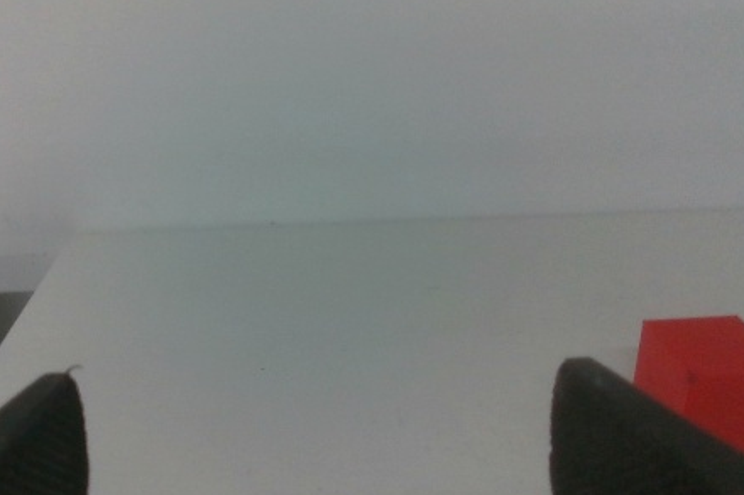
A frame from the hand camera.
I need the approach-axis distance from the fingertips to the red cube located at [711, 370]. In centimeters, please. 20.4 centimetres from the fingertips.
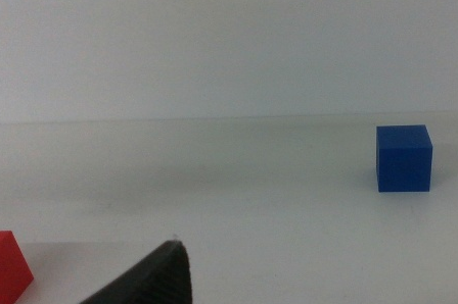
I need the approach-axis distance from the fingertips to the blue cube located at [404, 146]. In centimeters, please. 30.8 centimetres from the fingertips.
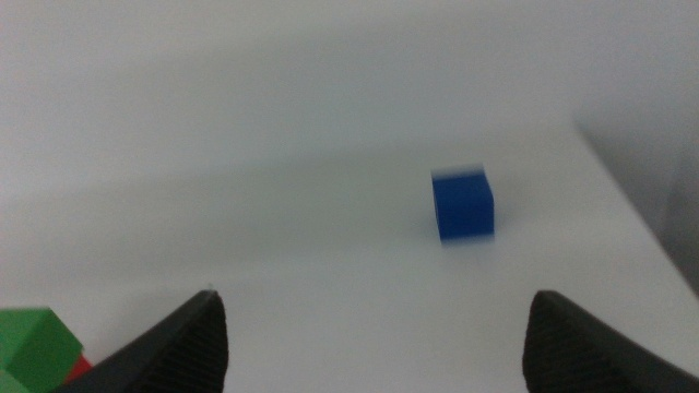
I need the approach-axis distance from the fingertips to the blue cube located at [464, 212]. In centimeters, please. 31.4 centimetres from the fingertips.
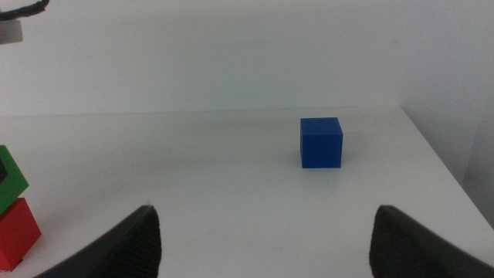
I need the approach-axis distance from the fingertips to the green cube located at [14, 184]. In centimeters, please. 19.3 centimetres from the fingertips.
